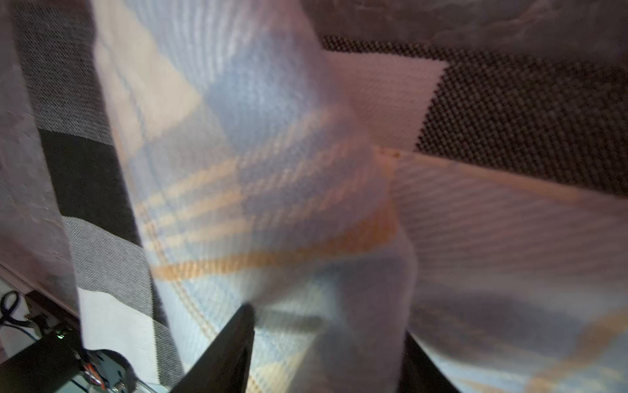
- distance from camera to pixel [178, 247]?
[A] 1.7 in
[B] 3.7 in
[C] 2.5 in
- [B]
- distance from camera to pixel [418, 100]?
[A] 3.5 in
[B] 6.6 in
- [A]
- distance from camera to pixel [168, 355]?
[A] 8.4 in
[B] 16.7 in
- [A]
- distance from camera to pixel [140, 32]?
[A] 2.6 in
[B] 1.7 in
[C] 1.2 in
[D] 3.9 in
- [A]
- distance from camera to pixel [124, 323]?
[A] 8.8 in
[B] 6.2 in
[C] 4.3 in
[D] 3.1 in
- [A]
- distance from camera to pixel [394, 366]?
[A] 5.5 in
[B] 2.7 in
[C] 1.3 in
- [B]
